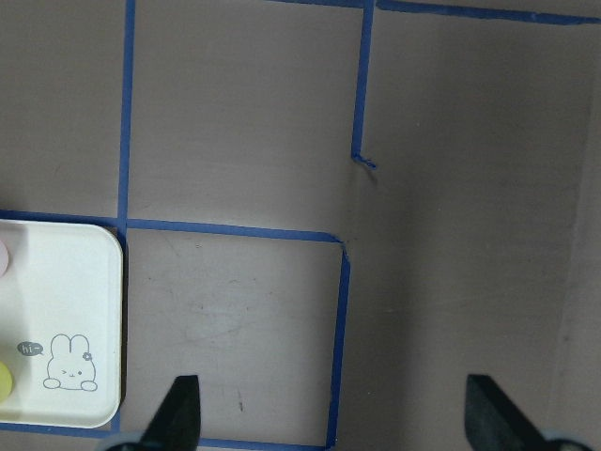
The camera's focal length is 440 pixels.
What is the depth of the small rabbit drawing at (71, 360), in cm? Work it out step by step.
True span ≈ 6.0 cm
Edge pixels: (70, 389), (73, 336)
Apparent span = √((73 − 70)² + (389 − 336)²) = 53 px
Depth = focal length × true span ÷ apparent span = 440 × 6.0 ÷ 53 = 49.8 cm
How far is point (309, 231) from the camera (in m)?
0.463
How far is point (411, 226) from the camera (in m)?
0.462
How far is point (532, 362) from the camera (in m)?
0.476
